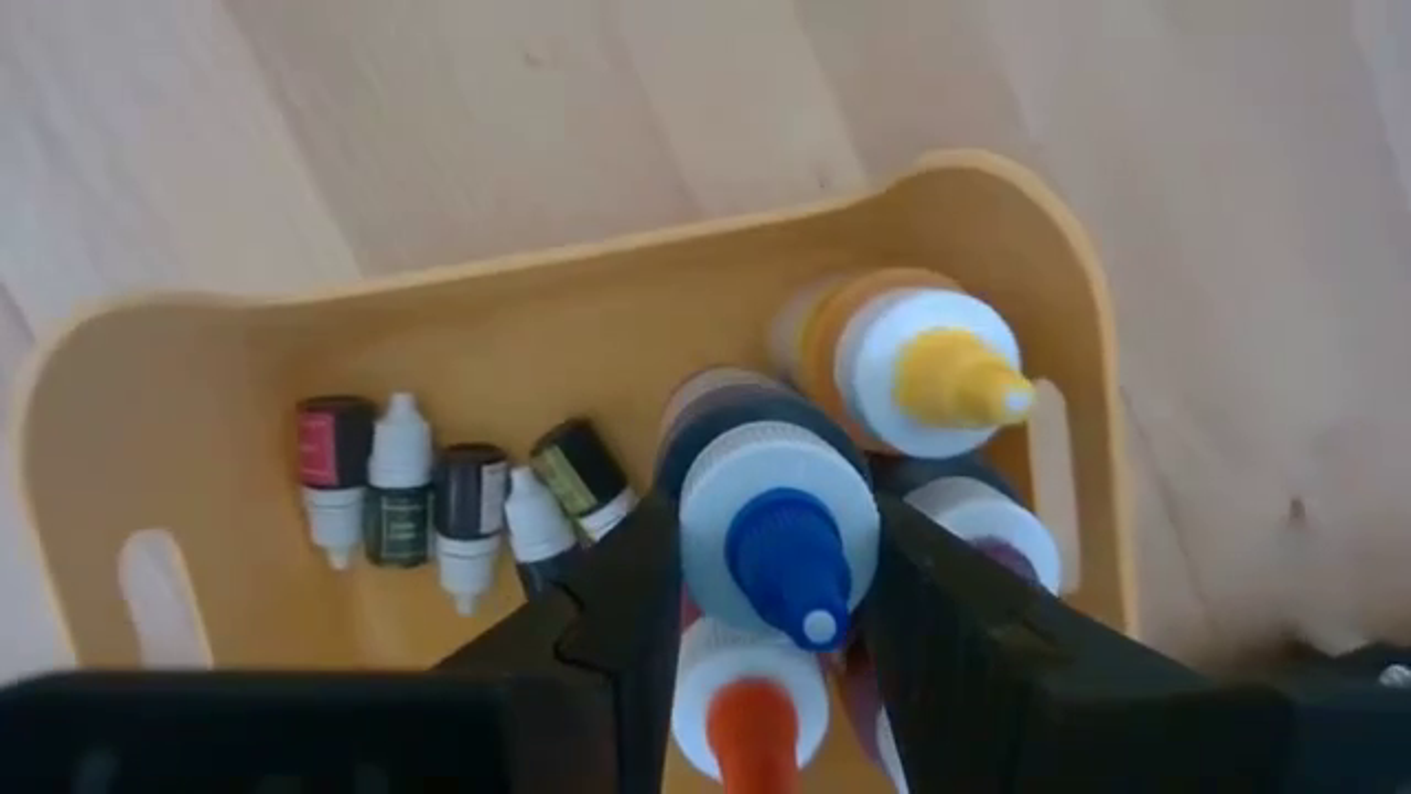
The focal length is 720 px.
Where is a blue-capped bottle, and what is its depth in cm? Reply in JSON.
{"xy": [759, 530], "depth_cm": 8.4}
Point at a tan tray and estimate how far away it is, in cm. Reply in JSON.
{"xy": [199, 398], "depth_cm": 15.9}
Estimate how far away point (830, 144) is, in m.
0.192
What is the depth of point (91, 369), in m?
0.131
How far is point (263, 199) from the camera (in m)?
0.192
